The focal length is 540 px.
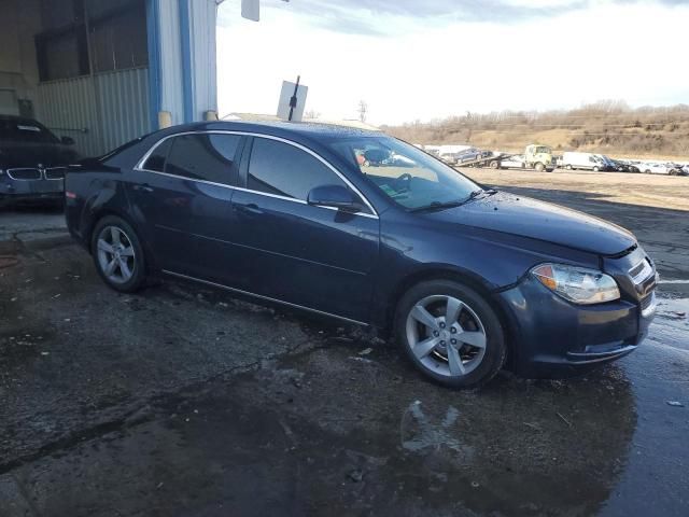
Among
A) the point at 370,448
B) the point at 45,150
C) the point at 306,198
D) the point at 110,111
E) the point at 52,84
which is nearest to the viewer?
the point at 370,448

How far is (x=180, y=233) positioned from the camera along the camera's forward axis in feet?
14.5

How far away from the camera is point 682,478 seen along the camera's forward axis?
267cm

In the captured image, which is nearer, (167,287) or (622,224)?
(167,287)

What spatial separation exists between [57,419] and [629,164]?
2269 inches

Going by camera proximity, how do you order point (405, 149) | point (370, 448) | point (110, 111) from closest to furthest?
1. point (370, 448)
2. point (405, 149)
3. point (110, 111)

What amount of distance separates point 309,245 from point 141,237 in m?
1.79

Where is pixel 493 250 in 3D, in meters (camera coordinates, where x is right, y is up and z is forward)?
(0.90, 0.05, 3.22)

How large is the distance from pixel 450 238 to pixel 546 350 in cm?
87

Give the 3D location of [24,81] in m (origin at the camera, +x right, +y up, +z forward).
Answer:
(-9.29, 5.14, 15.53)

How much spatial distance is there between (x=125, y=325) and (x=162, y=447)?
179cm

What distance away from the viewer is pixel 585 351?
3.12 metres

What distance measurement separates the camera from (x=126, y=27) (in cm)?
1071

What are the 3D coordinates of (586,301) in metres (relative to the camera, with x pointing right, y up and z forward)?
(1.39, -0.25, 3.09)

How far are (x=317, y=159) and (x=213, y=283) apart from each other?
4.50 ft

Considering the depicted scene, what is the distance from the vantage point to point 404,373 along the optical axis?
3.66 m

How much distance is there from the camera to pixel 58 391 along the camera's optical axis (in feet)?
10.6

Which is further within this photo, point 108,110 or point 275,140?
point 108,110

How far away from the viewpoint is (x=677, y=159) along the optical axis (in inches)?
2793

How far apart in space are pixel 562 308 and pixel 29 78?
16961 mm

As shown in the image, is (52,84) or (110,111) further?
(52,84)

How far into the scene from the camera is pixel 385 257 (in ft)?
11.5

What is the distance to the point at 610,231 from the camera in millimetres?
3658
